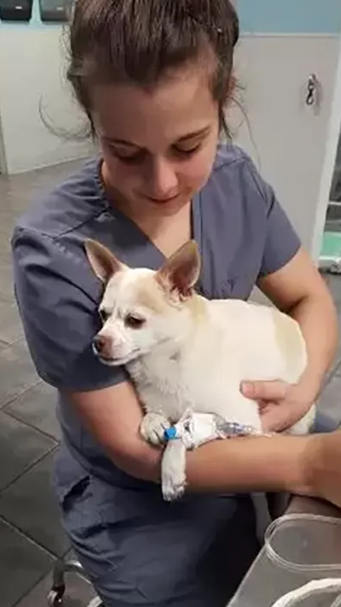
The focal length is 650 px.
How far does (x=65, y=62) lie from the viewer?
2.36 ft

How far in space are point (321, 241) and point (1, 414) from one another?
1409 millimetres

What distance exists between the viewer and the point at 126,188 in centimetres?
70

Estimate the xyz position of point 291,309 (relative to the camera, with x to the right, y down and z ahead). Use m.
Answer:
(0.17, 0.01, 0.90)

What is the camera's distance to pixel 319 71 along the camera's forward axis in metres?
2.14

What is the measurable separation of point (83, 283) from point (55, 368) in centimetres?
9

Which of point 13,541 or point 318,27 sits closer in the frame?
point 13,541

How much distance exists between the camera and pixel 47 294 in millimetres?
675

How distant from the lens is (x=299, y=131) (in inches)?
89.5

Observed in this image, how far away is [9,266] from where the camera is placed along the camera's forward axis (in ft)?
9.15

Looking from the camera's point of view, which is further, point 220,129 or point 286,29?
point 286,29

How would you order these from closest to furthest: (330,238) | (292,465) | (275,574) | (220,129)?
(275,574), (292,465), (220,129), (330,238)

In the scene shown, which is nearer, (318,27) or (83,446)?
(83,446)

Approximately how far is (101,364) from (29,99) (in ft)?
13.5

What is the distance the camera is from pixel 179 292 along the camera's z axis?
2.19 feet

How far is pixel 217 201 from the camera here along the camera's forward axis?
2.68 ft

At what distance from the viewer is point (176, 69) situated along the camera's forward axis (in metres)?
0.61

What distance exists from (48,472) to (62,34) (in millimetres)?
1139

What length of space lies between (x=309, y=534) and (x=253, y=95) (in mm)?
2005

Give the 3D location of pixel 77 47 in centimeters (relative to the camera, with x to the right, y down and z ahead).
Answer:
(-9, -25, 64)

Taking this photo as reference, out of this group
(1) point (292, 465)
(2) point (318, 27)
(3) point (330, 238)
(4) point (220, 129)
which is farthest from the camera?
(3) point (330, 238)

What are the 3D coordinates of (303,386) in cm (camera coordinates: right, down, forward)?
(16, 10, 78)

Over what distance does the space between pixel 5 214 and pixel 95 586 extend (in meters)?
2.92
